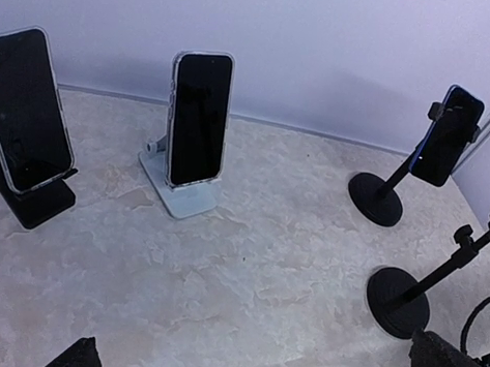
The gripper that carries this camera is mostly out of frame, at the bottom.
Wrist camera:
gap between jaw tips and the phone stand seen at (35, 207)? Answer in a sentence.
The distance separating the phone stand seen at (35, 207) from the fingertips is 13.5 in.
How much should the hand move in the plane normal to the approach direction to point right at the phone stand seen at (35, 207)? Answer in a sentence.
The alignment correction needed for the phone stand seen at (35, 207) in the tool frame is 9.1 in left and 3.6 in down.
